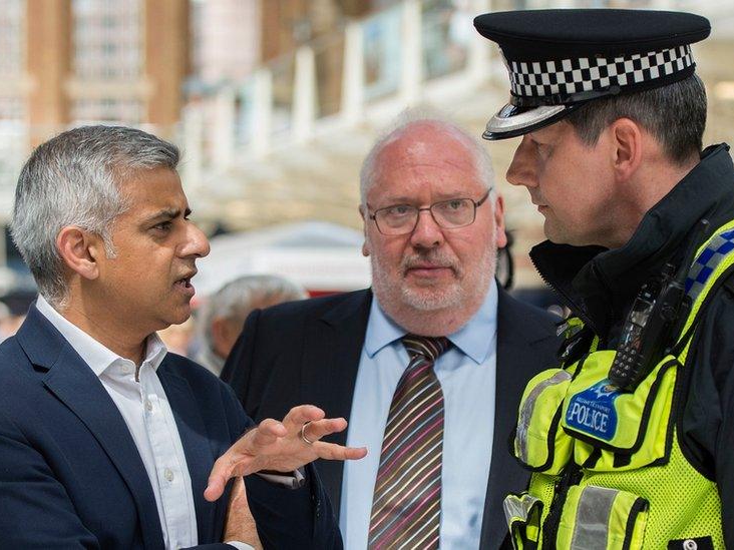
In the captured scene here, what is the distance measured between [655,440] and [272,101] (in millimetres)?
16304

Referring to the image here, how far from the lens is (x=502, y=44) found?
7.35ft

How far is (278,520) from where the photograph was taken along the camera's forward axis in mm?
2454

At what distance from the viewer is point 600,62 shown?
2.03 m

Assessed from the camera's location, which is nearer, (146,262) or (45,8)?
(146,262)

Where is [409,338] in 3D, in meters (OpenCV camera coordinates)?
(0.11, 0.17, 3.25)

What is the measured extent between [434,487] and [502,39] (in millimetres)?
1214

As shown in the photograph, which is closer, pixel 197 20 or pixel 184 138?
pixel 184 138

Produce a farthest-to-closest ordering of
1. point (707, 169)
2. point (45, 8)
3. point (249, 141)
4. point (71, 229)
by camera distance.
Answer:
point (45, 8) → point (249, 141) → point (71, 229) → point (707, 169)

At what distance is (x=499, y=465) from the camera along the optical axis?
299 cm

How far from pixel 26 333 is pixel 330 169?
1506 centimetres

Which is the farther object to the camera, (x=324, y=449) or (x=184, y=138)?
(x=184, y=138)

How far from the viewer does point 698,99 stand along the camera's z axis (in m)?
2.04

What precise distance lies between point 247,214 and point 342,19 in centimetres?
1283

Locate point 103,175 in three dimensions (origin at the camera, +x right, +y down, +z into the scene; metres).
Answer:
(-0.51, -0.19, 2.42)

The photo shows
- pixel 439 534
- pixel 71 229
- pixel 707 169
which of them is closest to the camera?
pixel 707 169

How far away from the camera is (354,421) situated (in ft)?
10.4

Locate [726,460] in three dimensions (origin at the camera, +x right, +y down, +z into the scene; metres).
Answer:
(0.51, 0.27, 1.76)

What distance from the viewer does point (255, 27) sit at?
34170 millimetres

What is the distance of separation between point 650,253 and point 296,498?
35.1 inches

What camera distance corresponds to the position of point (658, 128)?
6.62 ft

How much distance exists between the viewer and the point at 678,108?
6.62 feet

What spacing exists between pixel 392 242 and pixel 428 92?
8.64 meters
